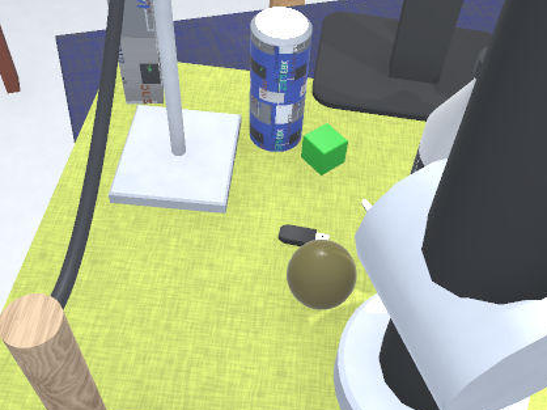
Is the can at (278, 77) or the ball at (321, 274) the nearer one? ball
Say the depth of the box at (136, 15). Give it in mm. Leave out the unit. 588
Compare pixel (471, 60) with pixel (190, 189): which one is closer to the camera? pixel (190, 189)
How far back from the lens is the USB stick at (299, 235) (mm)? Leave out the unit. 559
